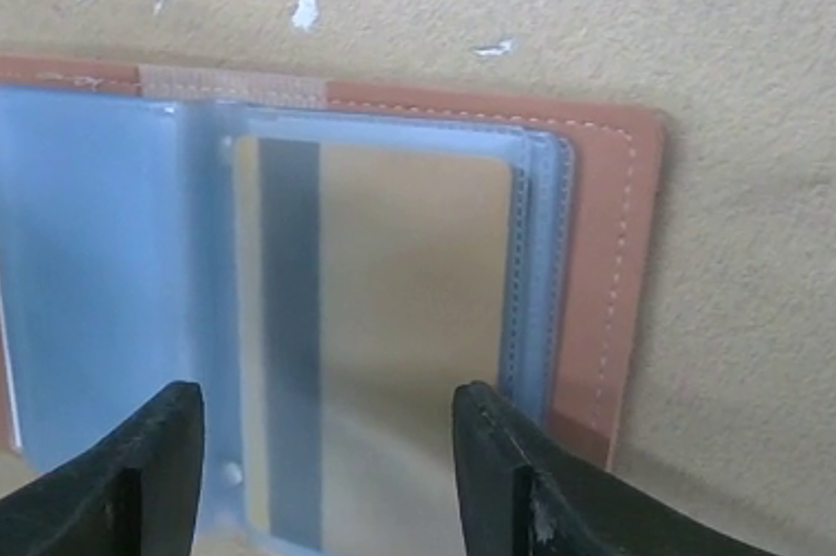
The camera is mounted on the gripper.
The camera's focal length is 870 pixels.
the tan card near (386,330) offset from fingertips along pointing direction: 19 millimeters
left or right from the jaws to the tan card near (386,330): right
